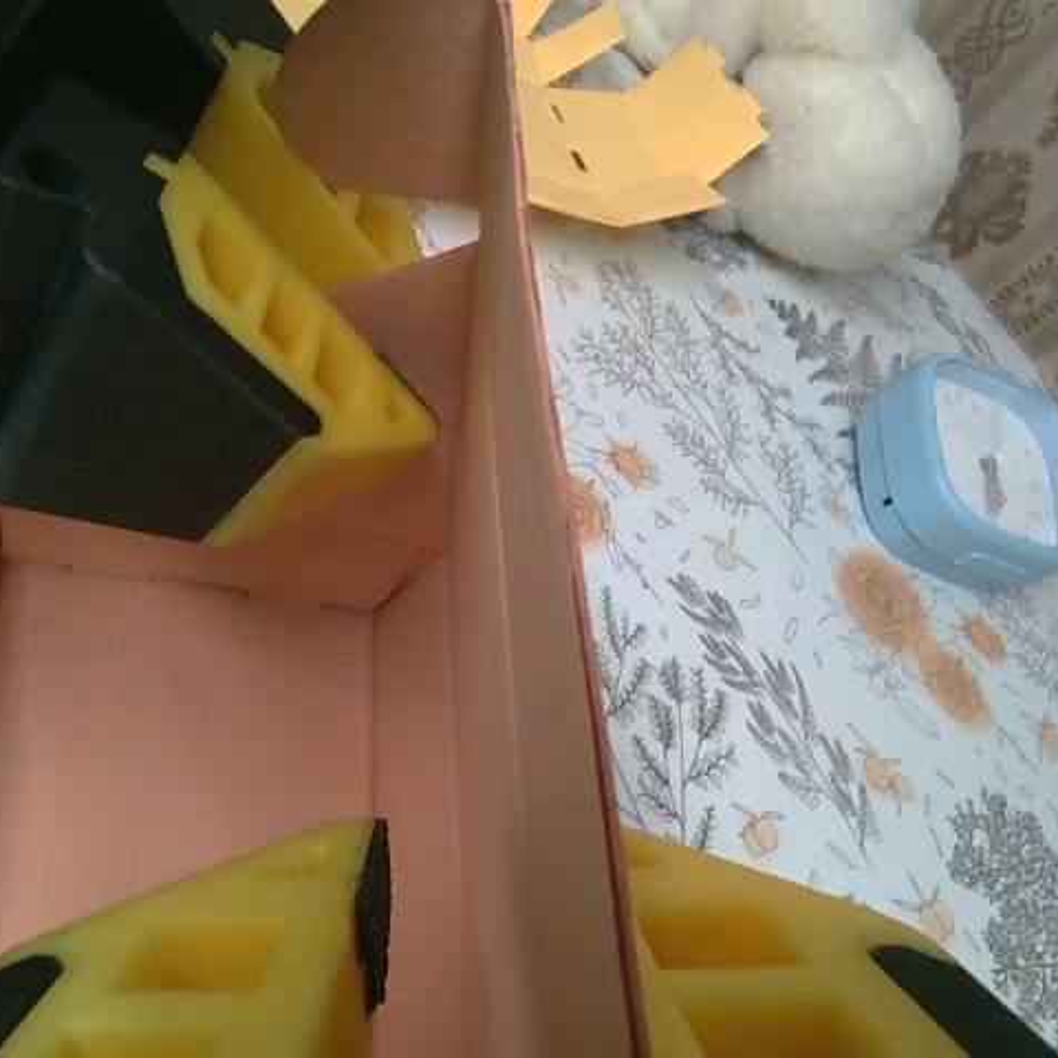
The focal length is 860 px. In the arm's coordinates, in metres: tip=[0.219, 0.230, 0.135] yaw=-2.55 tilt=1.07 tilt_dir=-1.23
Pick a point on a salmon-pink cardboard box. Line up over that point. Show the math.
Salmon-pink cardboard box: at (131, 710)
Going straight down, the gripper lands at: (230, 976)
Gap right in the image ~ -0.032 m
Gap up in the image ~ 0.049 m
Image right, in the arm's axes = (cos(yaw), sin(yaw)) = (cos(-2.55), sin(-2.55)) = (-0.830, -0.558)
Image up, in the arm's axes = (-sin(yaw), cos(yaw)) = (0.558, -0.830)
Move = gap right * image right + gap up * image up = -0.032 * (-0.830, -0.558) + 0.049 * (0.558, -0.830) = (0.054, -0.023) m
Goal = tip + move = (0.219, 0.230) + (0.054, -0.023) = (0.273, 0.207) m
Distance to move = sqrt(0.054**2 + (-0.023)**2) = 0.059 m
Lined up already (within 0.02 m)? 0.059 >= 0.02, so no
